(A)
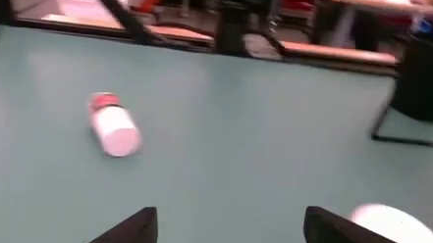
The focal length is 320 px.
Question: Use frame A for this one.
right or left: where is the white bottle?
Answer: left

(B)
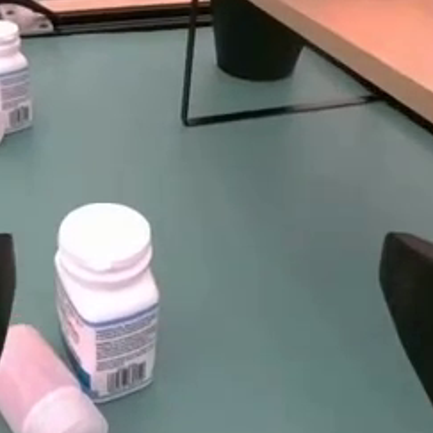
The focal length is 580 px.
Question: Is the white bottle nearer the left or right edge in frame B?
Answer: left

